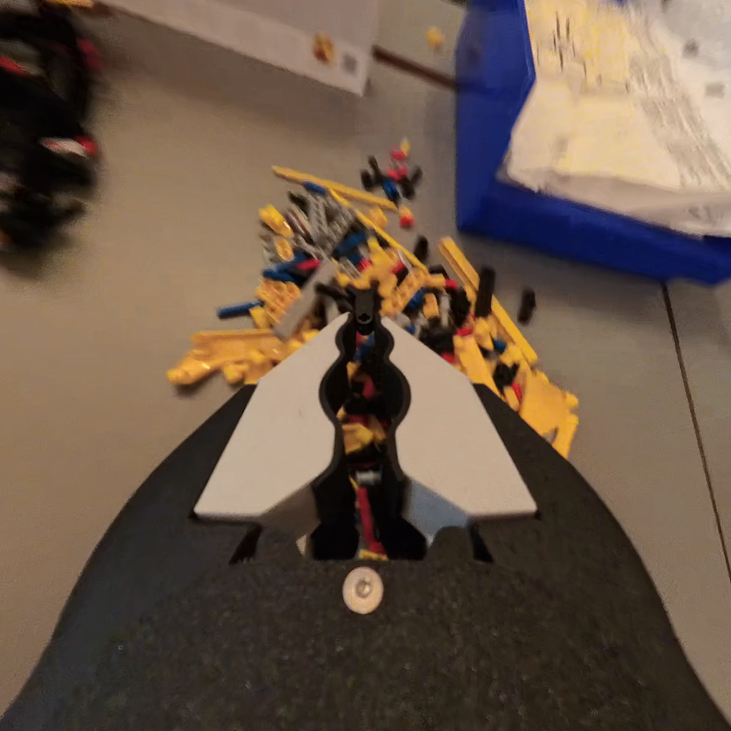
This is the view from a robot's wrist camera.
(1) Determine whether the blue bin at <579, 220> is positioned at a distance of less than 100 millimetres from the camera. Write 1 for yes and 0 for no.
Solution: 0
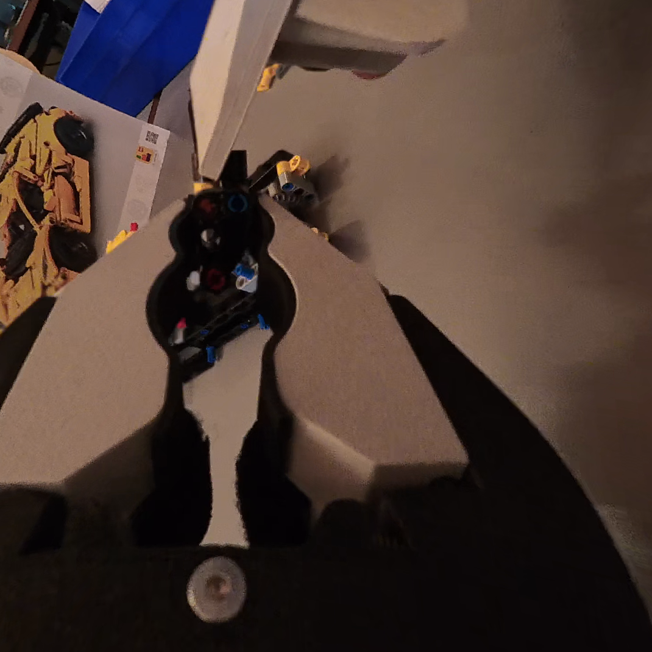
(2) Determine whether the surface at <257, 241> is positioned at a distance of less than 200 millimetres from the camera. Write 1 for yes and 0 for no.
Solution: 1
